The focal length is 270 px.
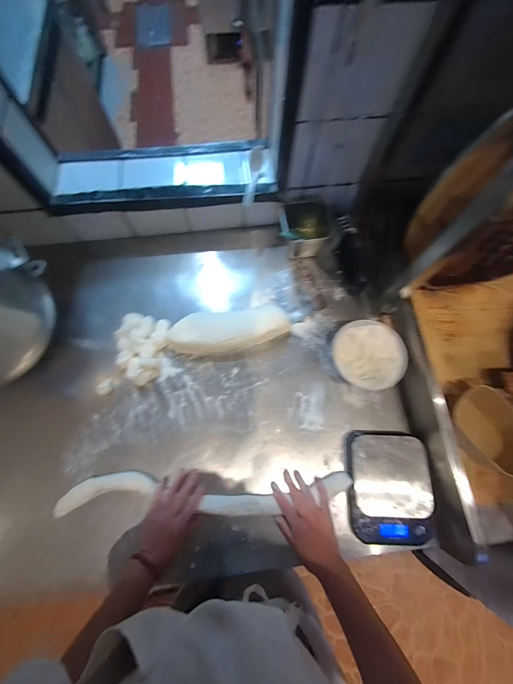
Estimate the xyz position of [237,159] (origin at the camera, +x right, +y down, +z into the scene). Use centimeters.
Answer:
(-4.8, -45.2, 66.0)

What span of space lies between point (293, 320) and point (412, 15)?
1.619 ft

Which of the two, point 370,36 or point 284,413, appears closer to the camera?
point 370,36

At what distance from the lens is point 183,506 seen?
0.501m

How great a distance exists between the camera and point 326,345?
0.615 metres

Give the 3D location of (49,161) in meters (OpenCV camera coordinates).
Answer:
(-0.446, -0.390, 0.574)

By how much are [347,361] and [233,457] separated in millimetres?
316

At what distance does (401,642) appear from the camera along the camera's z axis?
100.7 cm

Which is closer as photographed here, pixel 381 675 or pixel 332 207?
pixel 381 675

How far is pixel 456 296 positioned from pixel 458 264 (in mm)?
92

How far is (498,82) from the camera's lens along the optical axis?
435 mm

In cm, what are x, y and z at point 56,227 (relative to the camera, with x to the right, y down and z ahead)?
(-46.8, -26.9, 62.1)

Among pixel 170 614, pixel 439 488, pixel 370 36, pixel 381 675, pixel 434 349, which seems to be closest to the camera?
pixel 170 614

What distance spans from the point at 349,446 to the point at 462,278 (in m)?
0.510

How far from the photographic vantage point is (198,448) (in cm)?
55.7

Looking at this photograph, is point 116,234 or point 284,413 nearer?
point 284,413

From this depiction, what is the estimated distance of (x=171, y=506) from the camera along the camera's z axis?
0.498 m

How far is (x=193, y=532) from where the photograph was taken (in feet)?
1.622

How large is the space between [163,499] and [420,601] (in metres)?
1.217

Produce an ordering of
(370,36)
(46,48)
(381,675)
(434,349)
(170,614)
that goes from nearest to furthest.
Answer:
(170,614) → (381,675) → (370,36) → (434,349) → (46,48)

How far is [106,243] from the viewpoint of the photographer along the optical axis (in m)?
0.658

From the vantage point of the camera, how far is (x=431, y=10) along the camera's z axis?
353mm

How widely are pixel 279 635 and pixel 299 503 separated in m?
0.234
